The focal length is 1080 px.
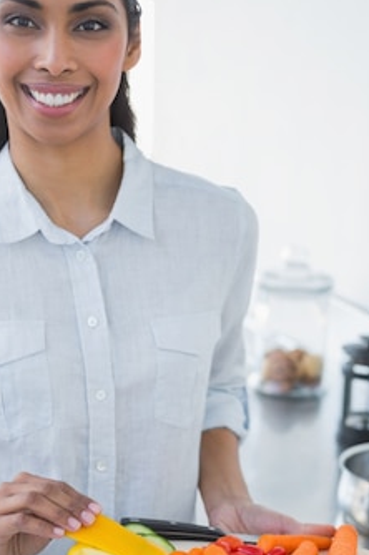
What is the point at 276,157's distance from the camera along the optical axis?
2.45 metres

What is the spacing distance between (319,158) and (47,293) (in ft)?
4.08

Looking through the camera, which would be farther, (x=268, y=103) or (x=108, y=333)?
(x=268, y=103)

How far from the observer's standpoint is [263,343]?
6.91 ft

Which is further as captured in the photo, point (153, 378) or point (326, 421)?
point (326, 421)

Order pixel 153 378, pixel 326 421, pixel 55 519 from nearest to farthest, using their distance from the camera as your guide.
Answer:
pixel 55 519, pixel 153 378, pixel 326 421

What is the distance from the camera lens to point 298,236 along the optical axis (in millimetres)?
2362

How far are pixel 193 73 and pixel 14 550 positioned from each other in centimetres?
218

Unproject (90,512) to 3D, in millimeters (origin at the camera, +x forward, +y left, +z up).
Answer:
(938, 82, -206)

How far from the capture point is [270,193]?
251 cm

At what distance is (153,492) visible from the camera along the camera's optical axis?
1.10 m

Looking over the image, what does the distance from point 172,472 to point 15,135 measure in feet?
1.26

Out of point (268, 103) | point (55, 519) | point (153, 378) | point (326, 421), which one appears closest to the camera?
point (55, 519)

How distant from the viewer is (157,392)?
1.09m

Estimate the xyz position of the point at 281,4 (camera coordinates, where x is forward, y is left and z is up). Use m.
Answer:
(2.35, -0.21, 0.58)

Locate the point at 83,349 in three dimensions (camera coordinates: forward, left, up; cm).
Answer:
(107, 10, -7)

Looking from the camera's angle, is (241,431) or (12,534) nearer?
(12,534)

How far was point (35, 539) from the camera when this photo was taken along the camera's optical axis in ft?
3.25

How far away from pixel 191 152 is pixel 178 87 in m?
0.21

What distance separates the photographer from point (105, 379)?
107 cm

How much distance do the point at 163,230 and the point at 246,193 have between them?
1.55 meters

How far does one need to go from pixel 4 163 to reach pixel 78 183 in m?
0.08

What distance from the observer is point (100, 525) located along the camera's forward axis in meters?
0.95
